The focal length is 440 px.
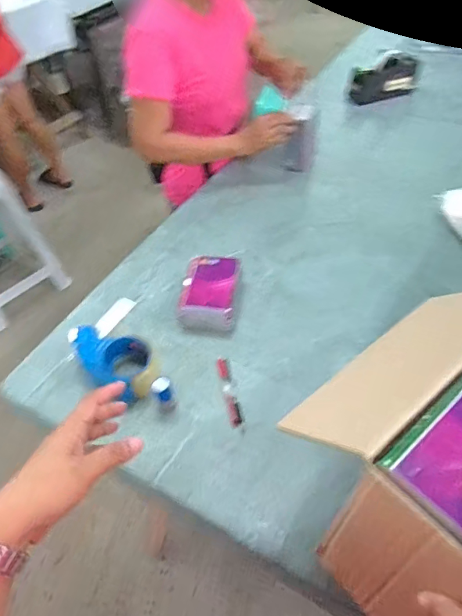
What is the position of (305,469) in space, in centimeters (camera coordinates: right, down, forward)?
(10.0, 21.9, 59.3)

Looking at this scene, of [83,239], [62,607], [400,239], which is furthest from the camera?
[83,239]

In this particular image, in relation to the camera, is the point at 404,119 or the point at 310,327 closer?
the point at 310,327

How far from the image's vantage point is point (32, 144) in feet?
8.093

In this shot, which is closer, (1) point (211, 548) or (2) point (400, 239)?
(2) point (400, 239)

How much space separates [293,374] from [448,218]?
49.6 centimetres

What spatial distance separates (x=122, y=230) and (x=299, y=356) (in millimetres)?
1960

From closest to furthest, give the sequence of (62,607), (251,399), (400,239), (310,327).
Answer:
(251,399)
(310,327)
(400,239)
(62,607)

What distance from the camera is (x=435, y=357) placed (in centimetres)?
40.3

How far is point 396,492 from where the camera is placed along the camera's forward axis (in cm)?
31.1

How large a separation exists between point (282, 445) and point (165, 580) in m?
0.894

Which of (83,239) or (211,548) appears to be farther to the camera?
(83,239)

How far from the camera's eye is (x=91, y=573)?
1.266m

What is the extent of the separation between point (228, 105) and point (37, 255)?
1.244 meters

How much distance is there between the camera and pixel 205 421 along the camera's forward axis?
670mm

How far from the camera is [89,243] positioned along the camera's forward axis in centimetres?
244.2

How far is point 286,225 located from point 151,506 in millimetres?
952

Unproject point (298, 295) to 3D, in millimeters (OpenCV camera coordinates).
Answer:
(125, -23, 813)

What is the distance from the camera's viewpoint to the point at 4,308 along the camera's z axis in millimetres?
1827

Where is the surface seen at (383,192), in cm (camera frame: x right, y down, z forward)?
(35.4, -26.8, 101.7)

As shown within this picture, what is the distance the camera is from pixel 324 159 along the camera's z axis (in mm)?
1097

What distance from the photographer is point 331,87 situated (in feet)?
4.305

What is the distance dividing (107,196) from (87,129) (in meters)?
0.506
